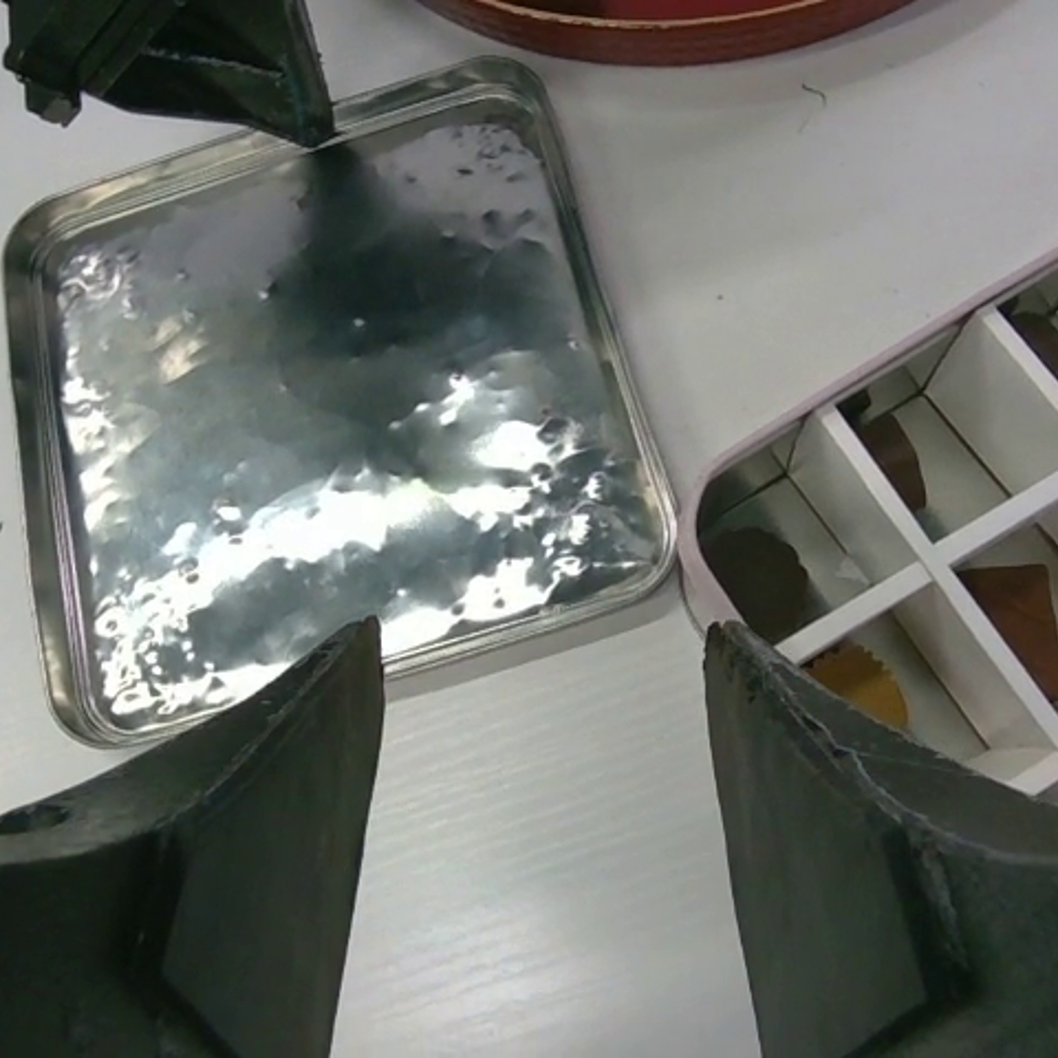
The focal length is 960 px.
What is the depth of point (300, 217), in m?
0.310
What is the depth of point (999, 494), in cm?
25.2
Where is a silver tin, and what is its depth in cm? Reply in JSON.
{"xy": [331, 428], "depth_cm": 28.9}
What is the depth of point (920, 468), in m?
0.236
